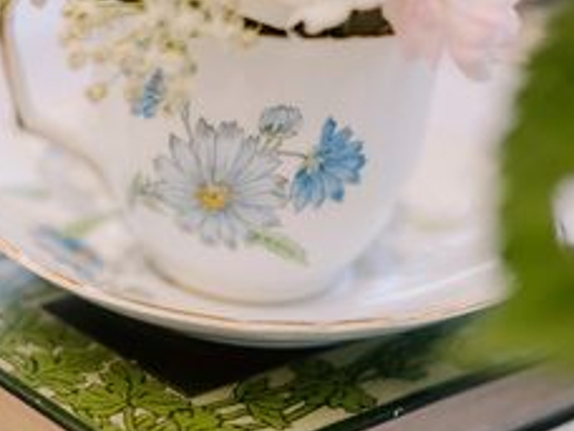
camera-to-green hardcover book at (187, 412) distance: 50.5 centimetres
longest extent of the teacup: 9.6 centimetres
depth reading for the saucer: 56.0 centimetres
